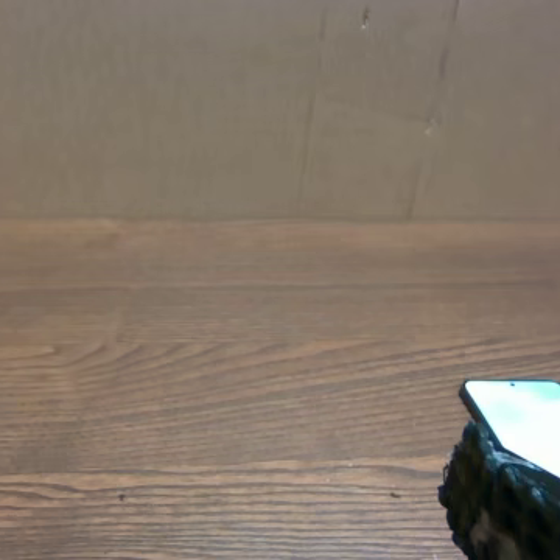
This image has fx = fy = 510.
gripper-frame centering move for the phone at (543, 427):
right by 8.5 in, down by 6.3 in
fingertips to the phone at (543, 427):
12.8 in
